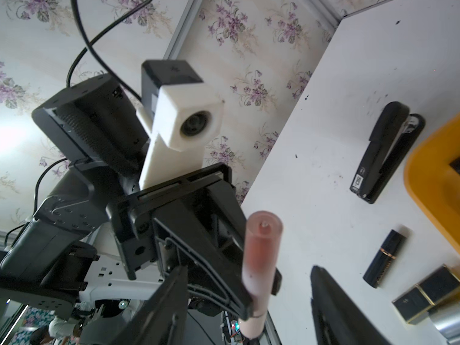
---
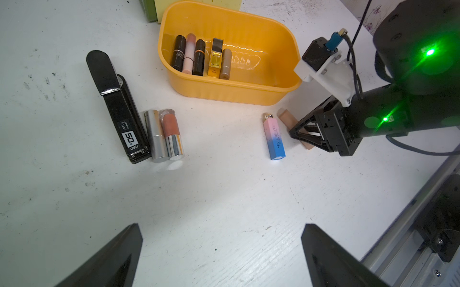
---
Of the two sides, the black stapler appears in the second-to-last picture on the right.
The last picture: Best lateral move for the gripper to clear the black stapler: right.
